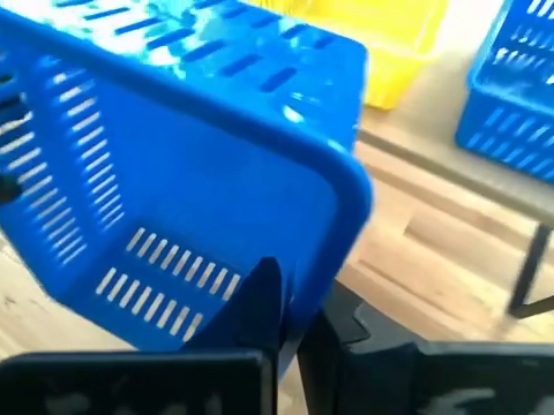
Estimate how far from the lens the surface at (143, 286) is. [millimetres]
around 167 millimetres

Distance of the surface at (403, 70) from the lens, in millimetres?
around 226 millimetres

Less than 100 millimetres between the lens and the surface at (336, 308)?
yes

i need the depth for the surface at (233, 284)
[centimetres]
around 17.4 centimetres

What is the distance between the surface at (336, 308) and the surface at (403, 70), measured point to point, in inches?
around 7.6 inches

